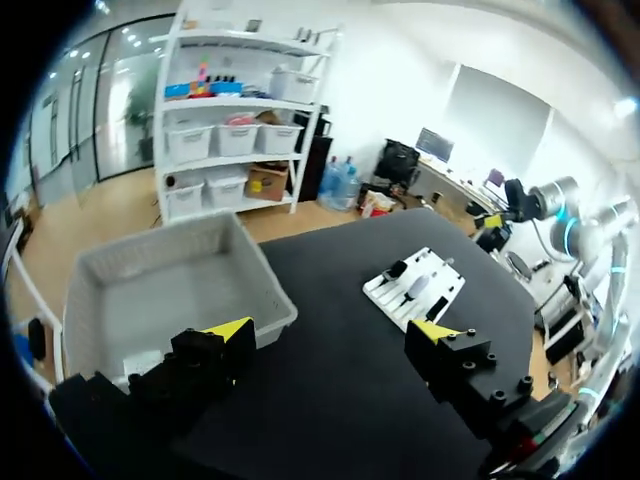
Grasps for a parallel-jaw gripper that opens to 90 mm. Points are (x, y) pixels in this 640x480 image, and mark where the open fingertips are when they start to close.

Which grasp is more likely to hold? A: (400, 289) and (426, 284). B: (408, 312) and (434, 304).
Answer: A

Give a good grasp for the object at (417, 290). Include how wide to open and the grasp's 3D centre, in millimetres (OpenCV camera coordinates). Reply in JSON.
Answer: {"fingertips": [[406, 284], [423, 298]], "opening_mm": 45, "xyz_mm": [164, 91, 376]}

